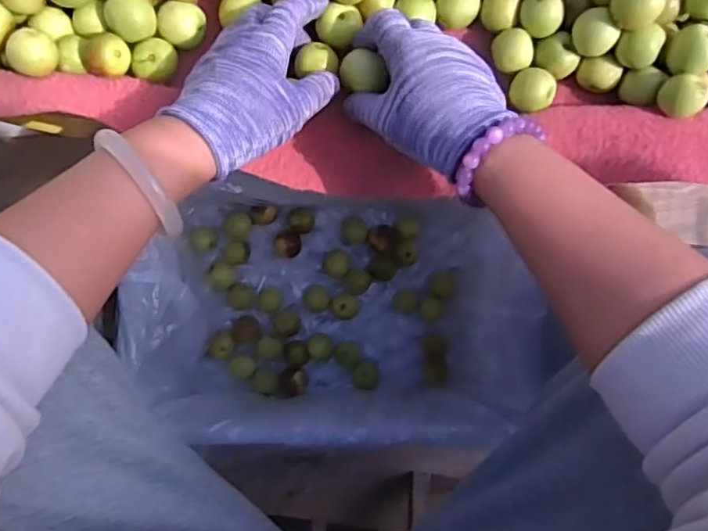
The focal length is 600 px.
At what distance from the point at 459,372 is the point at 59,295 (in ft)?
1.740

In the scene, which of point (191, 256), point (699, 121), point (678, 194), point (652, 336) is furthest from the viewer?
point (678, 194)

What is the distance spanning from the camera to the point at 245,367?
0.739 meters

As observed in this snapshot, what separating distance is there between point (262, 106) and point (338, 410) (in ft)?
1.110

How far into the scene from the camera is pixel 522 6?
0.449 metres

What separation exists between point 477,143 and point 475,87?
51mm

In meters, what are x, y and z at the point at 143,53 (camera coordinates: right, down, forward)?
(-0.153, -0.154, 0.435)

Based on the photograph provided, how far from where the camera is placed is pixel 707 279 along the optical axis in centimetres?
29.7

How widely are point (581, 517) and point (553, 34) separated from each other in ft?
1.102

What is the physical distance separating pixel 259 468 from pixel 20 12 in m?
0.553

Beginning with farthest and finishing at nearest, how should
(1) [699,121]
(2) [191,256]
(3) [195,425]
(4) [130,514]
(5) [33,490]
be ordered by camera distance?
(2) [191,256], (3) [195,425], (1) [699,121], (4) [130,514], (5) [33,490]

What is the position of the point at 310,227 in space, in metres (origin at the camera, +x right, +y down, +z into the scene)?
(-0.055, -0.048, 0.750)

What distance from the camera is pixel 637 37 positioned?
1.404 ft

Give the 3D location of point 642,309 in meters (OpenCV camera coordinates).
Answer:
(0.141, 0.021, 0.298)

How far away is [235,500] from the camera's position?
48.3cm

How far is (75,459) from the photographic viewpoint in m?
0.362

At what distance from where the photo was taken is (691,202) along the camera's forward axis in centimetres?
83.9

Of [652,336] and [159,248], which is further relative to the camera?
[159,248]

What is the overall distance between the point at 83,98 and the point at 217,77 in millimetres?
106

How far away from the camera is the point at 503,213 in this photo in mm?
347

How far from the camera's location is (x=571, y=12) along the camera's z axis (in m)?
0.454

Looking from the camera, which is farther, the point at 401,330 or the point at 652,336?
the point at 401,330

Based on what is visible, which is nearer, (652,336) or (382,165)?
(652,336)
